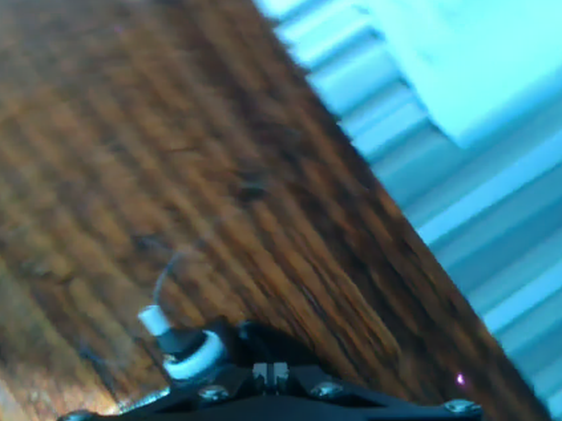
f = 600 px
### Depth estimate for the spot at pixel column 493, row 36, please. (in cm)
41.4 cm

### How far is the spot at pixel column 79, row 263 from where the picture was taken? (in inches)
15.8 in

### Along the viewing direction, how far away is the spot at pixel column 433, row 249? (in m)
0.420 m

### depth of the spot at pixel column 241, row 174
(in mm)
407 mm

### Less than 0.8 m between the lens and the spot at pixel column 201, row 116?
yes

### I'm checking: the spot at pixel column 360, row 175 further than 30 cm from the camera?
yes

